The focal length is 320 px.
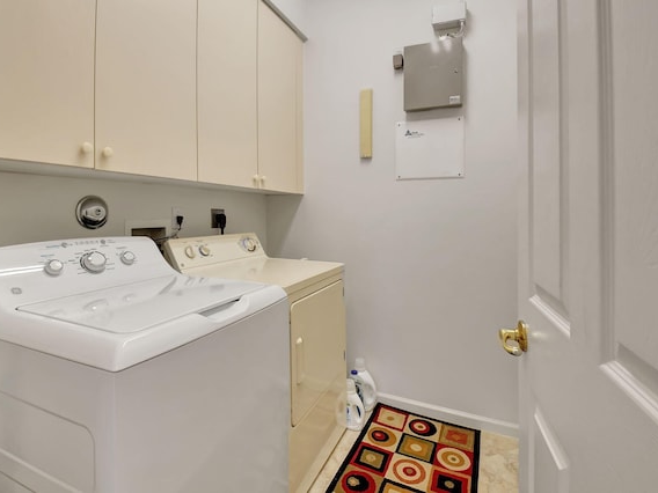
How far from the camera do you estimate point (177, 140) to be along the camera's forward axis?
4.14ft

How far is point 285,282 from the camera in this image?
125cm

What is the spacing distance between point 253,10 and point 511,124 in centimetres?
149

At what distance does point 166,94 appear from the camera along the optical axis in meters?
1.20

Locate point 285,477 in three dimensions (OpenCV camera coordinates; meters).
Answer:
(-0.16, 0.84, 1.17)

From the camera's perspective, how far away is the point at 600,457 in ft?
1.34

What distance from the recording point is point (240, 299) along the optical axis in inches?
37.7

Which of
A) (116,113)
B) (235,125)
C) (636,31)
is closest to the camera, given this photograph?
(636,31)

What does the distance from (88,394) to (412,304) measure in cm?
173

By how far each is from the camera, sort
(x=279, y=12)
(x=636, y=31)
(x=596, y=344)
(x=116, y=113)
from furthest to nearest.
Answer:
1. (x=279, y=12)
2. (x=116, y=113)
3. (x=596, y=344)
4. (x=636, y=31)

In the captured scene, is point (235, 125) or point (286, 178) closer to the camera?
point (235, 125)

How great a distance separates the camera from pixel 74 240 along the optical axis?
1.02 m

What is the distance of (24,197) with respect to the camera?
41.9 inches

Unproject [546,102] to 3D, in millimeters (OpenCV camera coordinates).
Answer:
(394, -262, 603)

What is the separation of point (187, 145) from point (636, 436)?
145 cm

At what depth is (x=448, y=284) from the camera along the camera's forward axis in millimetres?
1940

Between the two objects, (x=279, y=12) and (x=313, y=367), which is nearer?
(x=313, y=367)

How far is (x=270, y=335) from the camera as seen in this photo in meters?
1.01

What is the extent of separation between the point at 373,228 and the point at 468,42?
1160 millimetres

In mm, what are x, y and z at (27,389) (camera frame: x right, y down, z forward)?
(-638, 302, 662)

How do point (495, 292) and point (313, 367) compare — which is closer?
point (313, 367)

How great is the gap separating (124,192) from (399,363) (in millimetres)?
1788

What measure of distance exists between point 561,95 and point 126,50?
1.24 meters
